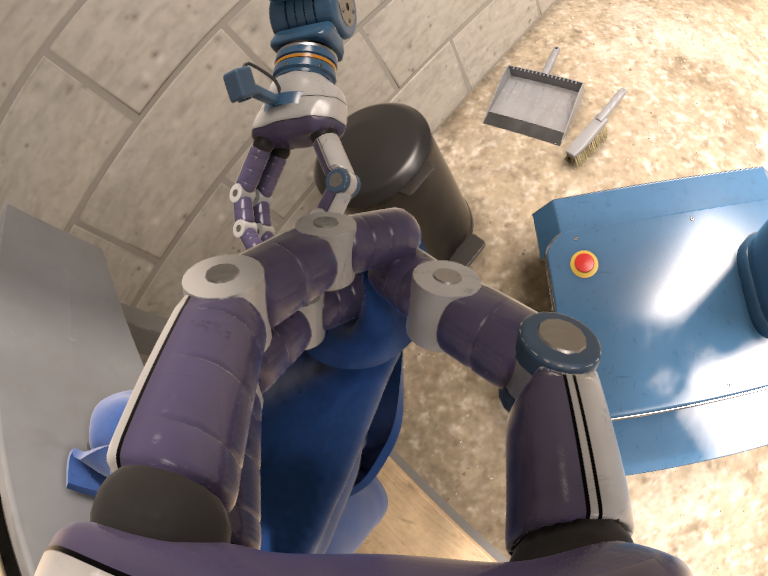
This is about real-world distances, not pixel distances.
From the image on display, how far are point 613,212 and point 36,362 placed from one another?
2.700 feet

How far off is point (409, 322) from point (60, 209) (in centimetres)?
74.7

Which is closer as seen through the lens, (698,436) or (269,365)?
(269,365)

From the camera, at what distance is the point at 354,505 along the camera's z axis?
8.96 inches

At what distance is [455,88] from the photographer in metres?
1.075

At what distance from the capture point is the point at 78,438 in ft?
0.490

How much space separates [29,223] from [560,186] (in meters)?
1.035

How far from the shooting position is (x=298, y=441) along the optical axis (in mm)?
117

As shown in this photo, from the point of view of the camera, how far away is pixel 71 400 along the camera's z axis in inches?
6.49

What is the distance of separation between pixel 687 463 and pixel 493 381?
0.667 meters

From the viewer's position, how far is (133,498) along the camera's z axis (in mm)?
35

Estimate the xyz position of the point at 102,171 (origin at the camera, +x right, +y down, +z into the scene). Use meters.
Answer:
(-0.504, -0.209, 0.571)

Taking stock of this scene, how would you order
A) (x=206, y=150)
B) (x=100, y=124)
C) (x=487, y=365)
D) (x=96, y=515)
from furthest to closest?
(x=206, y=150)
(x=100, y=124)
(x=487, y=365)
(x=96, y=515)

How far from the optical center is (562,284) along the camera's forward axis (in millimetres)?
604

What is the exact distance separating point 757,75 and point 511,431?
58.79 inches

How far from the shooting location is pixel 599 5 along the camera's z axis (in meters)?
1.036

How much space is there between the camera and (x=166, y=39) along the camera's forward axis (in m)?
0.512

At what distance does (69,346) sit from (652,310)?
2.297 feet

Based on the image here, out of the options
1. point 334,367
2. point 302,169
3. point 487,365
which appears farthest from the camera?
point 302,169

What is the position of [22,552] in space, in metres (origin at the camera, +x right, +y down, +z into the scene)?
(-0.133, 0.098, 0.080)

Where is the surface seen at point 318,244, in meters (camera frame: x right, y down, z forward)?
(-0.016, -0.010, 0.094)

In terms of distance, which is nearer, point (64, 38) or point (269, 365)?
point (269, 365)

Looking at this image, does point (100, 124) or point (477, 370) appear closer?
point (477, 370)
